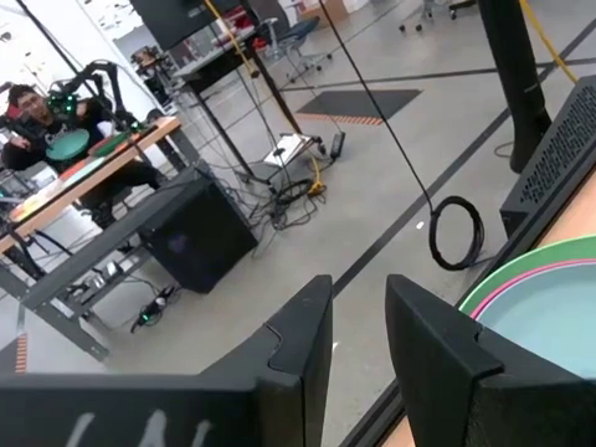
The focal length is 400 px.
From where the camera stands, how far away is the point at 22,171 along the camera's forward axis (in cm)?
257.6

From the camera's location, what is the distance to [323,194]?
2.58 metres

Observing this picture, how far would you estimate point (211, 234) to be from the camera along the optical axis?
232.2 centimetres

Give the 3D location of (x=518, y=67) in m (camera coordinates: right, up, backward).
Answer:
(0.854, 0.604, -1.496)

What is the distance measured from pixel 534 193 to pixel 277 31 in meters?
4.74

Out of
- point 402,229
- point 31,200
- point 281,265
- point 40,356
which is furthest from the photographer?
point 40,356

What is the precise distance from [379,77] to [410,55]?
406 mm

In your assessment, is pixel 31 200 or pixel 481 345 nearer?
pixel 481 345

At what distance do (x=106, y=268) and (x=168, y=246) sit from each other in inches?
28.32

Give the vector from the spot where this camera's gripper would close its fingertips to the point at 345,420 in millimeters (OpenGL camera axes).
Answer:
(143, -636, -1212)

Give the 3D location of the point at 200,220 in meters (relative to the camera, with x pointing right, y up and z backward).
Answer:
(-0.535, 0.016, -2.273)

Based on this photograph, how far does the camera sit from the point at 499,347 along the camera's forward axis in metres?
0.06

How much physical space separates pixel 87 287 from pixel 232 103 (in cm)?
241.5

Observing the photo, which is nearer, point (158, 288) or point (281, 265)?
point (281, 265)

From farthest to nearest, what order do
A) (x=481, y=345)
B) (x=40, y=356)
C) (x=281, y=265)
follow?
(x=40, y=356)
(x=281, y=265)
(x=481, y=345)

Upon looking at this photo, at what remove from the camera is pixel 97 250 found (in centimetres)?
228.9

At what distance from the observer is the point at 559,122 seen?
3.148ft

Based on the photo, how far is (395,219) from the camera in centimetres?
201.2

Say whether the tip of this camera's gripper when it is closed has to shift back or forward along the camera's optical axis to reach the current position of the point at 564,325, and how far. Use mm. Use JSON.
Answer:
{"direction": "forward", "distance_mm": 203}

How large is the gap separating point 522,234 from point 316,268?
5.369 ft

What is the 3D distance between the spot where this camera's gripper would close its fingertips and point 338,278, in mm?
1802

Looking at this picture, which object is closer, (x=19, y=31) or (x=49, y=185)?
(x=49, y=185)

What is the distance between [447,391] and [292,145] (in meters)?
2.94

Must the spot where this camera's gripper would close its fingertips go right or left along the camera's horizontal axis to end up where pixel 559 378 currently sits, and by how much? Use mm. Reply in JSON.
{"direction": "right", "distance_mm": 19}

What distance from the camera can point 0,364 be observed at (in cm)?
293.0

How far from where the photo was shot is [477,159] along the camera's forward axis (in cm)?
205.3

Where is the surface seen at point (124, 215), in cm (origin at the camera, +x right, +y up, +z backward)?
(-100.6, 4.6, -241.6)
